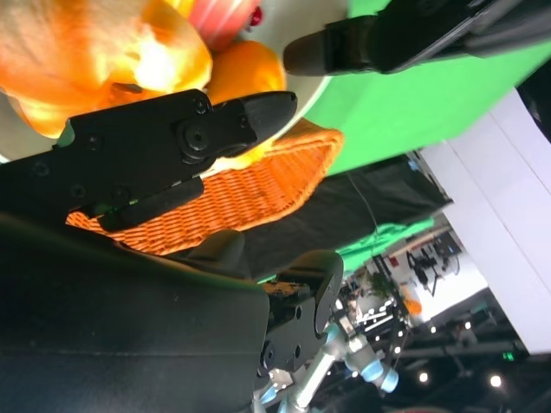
Q: In this picture, how far from the camera is point (x=461, y=236) (m)?
A: About 2.66 m.
Q: In this picture, how far from the camera is point (x=495, y=221) (m)?
A: About 2.36 m.
Q: In this picture, how far from the camera is point (x=419, y=325) (m)?
A: About 5.56 m.
Q: In this picture, how far from the camera is point (x=460, y=399) (m)?
A: About 4.37 m.
